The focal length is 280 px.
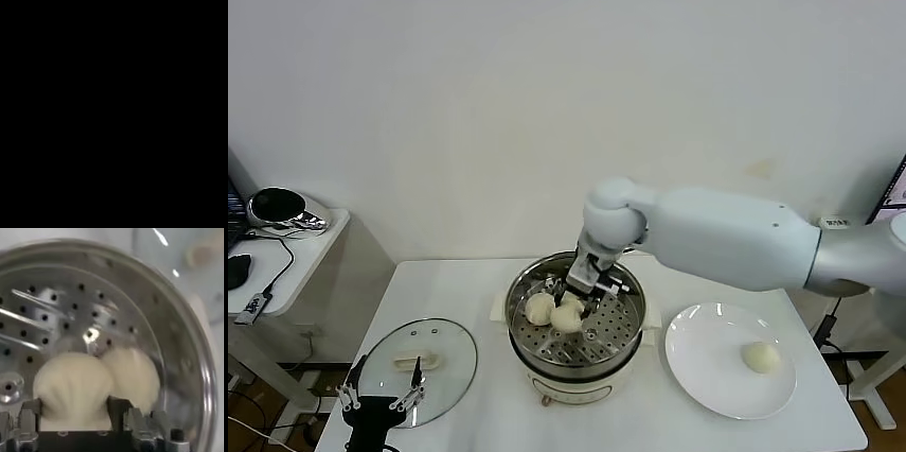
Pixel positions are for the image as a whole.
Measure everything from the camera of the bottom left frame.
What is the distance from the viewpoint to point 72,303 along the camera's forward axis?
0.975 feet

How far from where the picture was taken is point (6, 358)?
0.266 m

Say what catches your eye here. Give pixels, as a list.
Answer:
- glass lid (196, 236)

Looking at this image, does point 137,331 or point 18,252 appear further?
point 137,331

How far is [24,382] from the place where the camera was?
276 mm

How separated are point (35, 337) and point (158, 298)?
0.130 meters

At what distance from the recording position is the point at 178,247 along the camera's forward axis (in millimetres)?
536

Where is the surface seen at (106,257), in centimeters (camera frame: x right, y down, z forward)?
(-0.6, -7.2, 24.5)

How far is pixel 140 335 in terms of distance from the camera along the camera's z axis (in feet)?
1.096

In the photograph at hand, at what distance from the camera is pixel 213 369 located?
0.959ft

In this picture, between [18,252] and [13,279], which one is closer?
[18,252]

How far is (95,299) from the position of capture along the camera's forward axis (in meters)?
0.308

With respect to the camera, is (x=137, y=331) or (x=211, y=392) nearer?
(x=211, y=392)

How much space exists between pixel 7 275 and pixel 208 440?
10.25 inches

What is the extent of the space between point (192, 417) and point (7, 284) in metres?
0.236

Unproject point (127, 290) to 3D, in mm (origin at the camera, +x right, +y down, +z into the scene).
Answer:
(15, -53, 306)

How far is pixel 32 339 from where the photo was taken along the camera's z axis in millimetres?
278
